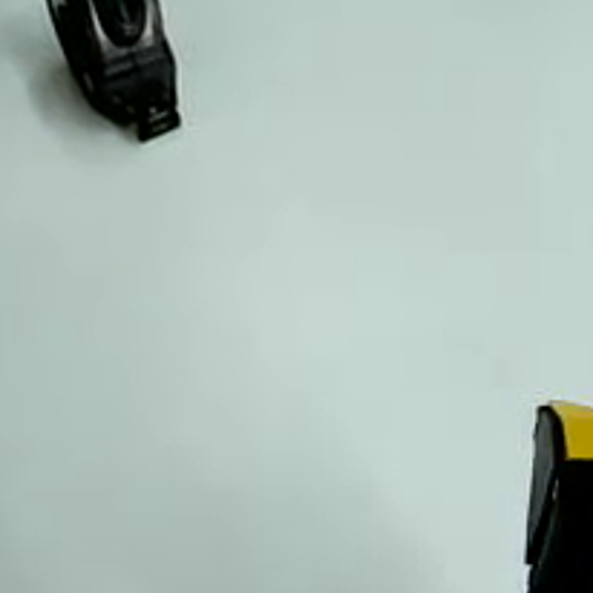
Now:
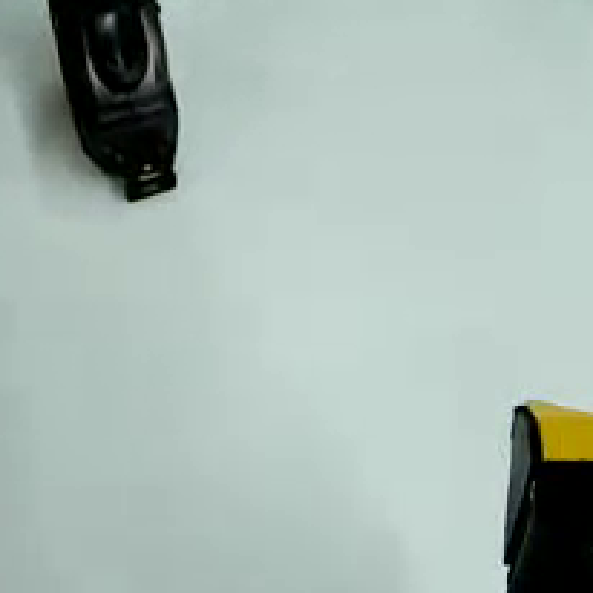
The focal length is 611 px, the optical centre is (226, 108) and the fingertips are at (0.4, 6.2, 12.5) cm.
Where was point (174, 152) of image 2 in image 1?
[175, 96]
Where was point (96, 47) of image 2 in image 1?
[102, 5]
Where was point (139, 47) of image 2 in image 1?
[138, 5]
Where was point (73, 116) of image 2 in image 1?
[75, 78]
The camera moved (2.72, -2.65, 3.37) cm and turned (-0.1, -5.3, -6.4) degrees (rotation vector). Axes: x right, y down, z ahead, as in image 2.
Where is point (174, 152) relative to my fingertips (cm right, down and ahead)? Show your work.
Same point in image 1: (175, 96)
Lens distortion: small
Corrected for the turn = (175, 96) rotated by (0.1, 5.3, 6.4) degrees = (233, 93)
Shift in x = 233 - 174 = 59 px
Pixels from centre = 233 - 226 = 7 px
Depth = (focal length * move right - pixels from centre * move ahead) / shift = (611 * 2.72 - 7 * 3.37) / 59 = (1661.92 - 23.59) / 59 = 1638.33 / 59 = 27.8 cm
Right of the camera = (x - centre x) * depth / focal length = (174 - 226) * 27.8 / 611 = -2.4 cm
Down from the camera = (y - centre y) * depth / focal length = (152 - 108) * 27.8 / 611 = 2.0 cm
From the fingertips = (right, down, depth) - fingertips = (-2.4, 2.0, 27.8) - (0.4, 6.2, 12.5) = (-2.8, -4.2, 15.3) cm
Between the fingers? no
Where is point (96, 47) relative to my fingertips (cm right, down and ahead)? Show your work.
Same point in image 1: (102, 5)
Lens distortion: small
Corrected for the turn = (102, 5) rotated by (0.1, 5.3, 6.4) degrees = (172, -5)
Shift in x = 172 - 96 = 76 px
Pixels from centre = 172 - 226 = -54 px
Depth = (focal length * move right - pixels from centre * move ahead) / shift = (611 * 2.72 - (-54) * 3.37) / 76 = (1661.92 - (-181.98)) / 76 = 1843.9 / 76 = 24.3 cm
Right of the camera ~ -5.3 cm
Down from the camera ~ -2.4 cm
From the fingertips = (right, down, depth) - fingertips = (-5.3, -2.4, 24.3) - (0.4, 6.2, 12.5) = (-5.7, -8.6, 11.8) cm
Between the fingers? no
